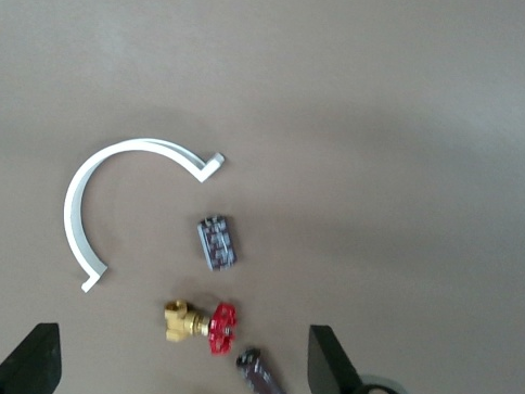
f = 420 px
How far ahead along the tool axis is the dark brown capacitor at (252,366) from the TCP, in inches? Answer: 10.2 in
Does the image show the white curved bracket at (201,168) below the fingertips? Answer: no
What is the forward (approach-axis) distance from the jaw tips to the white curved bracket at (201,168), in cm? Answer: 24.0 cm
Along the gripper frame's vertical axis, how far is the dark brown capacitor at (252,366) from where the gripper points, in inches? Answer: down by 5.7 in
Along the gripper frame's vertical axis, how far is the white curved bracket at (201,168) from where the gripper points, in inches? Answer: up by 2.4 in
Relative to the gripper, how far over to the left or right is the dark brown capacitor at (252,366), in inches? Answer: right by 2.1 in
